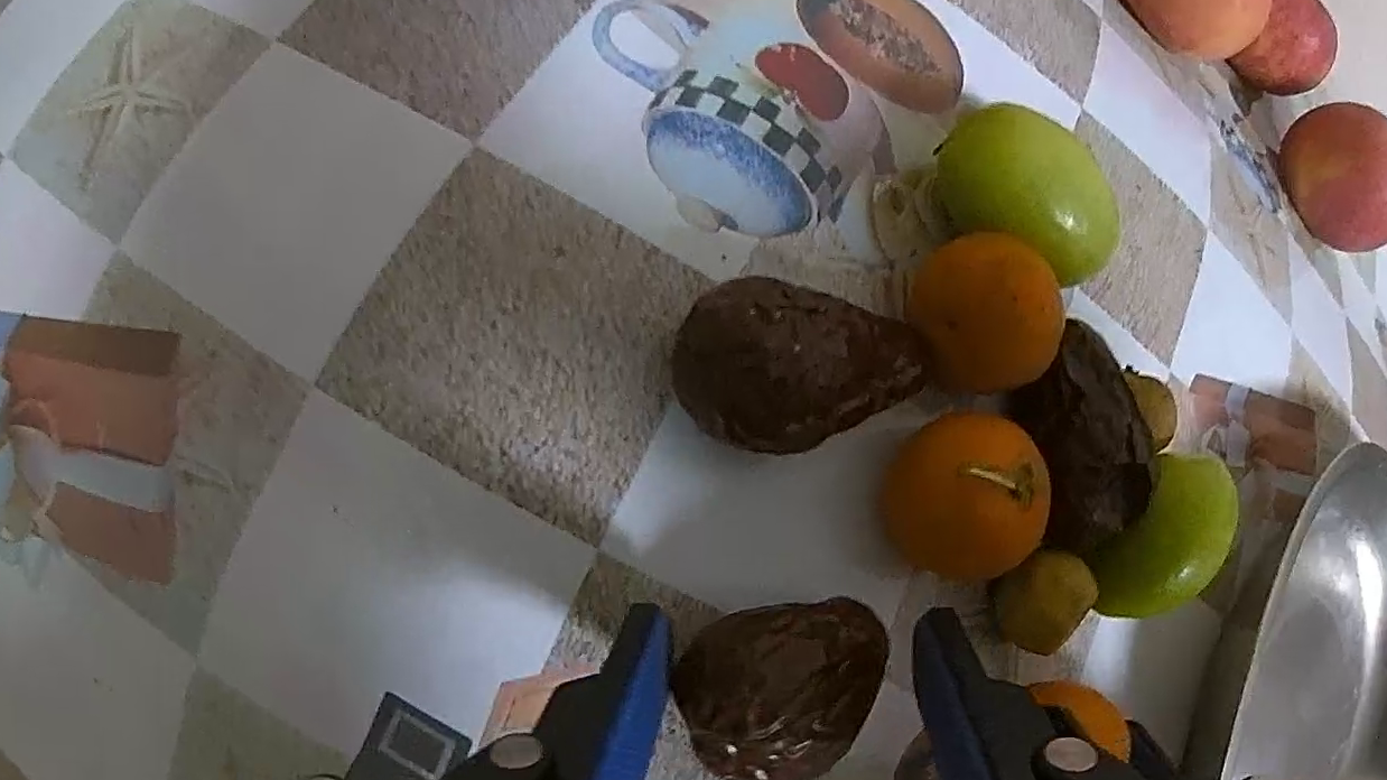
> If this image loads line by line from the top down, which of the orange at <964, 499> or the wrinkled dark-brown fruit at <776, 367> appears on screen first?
The wrinkled dark-brown fruit
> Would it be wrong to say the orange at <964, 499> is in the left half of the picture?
Yes
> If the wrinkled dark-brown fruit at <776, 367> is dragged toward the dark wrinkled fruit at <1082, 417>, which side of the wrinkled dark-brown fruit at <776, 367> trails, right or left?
Left
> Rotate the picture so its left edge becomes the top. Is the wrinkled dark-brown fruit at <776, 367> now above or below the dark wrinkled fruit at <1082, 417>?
Above
